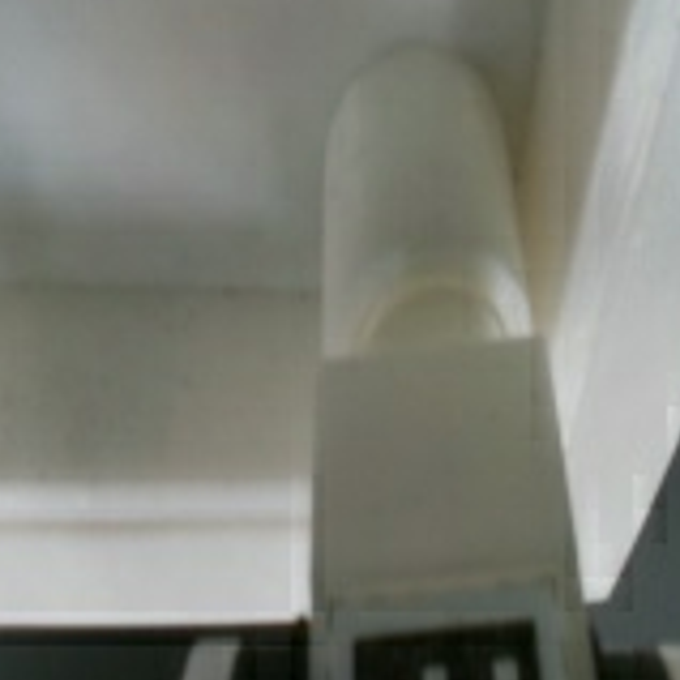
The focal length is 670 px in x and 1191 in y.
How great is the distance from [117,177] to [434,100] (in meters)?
0.057

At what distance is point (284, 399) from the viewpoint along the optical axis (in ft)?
0.415

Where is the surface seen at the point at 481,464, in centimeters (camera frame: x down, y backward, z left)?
(0.8, -7.3, -1.5)

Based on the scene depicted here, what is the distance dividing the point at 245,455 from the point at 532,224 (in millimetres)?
55

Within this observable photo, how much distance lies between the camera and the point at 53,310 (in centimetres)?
13.2

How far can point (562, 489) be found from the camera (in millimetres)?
71

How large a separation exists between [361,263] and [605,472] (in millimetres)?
54

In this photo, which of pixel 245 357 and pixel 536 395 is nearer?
pixel 536 395

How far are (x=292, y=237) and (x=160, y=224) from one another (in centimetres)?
2.4

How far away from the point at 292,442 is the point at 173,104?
0.127 ft

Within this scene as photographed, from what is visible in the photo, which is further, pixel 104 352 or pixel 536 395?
pixel 104 352

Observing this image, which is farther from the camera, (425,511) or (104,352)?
(104,352)

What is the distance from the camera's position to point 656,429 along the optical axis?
0.114 metres

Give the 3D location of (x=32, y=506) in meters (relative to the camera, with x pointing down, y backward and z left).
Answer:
(0.016, -0.121, 0.052)

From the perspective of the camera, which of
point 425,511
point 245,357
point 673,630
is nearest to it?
point 425,511

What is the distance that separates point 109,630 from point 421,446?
15.9cm

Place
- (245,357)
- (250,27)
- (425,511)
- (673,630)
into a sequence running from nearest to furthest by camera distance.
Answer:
(425,511) < (250,27) < (245,357) < (673,630)

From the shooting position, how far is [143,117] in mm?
117

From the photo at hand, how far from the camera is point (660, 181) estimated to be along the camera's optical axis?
0.088m

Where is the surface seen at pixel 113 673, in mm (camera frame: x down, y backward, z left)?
(58, -221, 70)

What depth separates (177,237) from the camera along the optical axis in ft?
0.423

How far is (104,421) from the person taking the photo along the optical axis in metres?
0.124

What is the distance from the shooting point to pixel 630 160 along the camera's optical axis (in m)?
0.086
